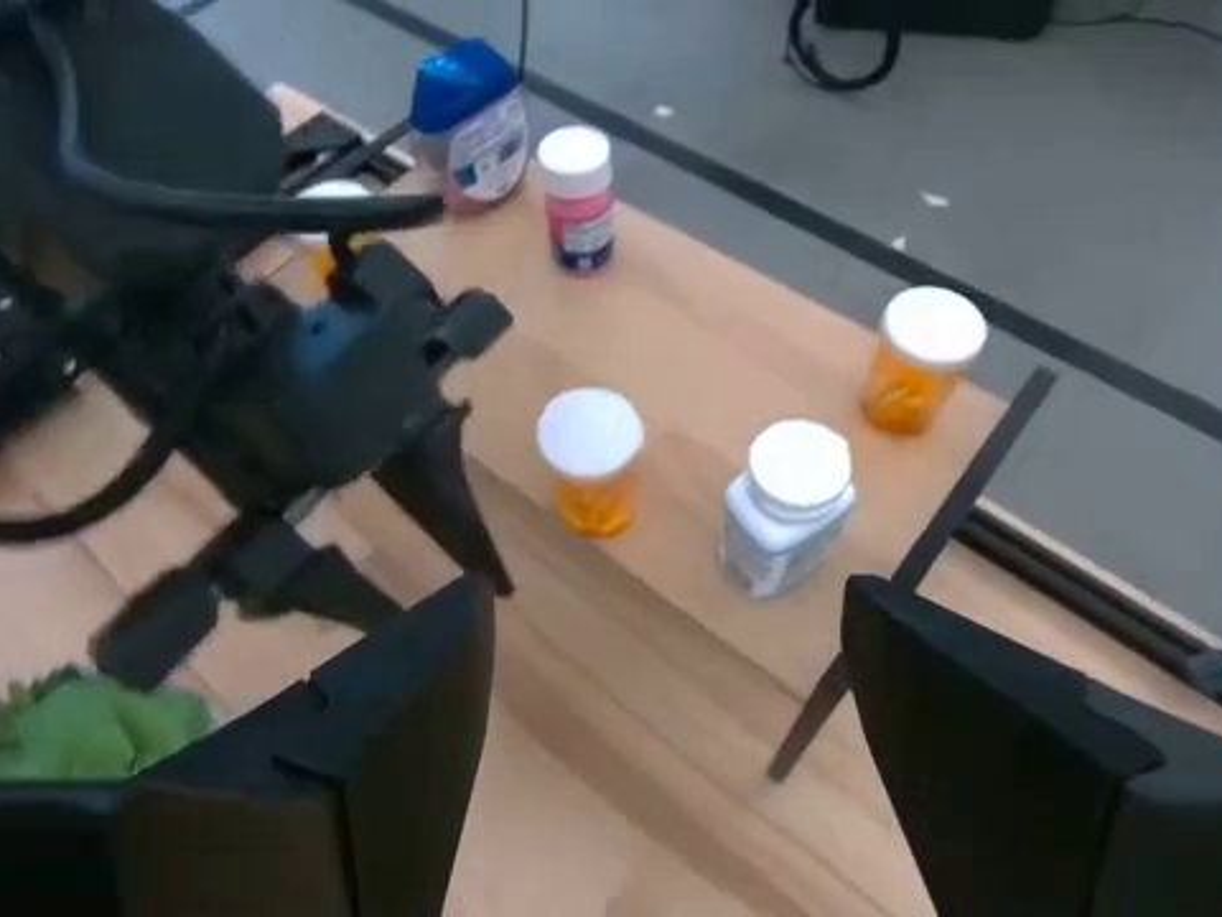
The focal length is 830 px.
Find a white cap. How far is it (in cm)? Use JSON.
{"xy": [938, 332], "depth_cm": 37.5}
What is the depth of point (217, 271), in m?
0.256
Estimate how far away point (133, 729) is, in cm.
36.6
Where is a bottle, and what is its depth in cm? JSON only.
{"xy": [790, 497], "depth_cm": 31.6}
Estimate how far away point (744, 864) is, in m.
0.457
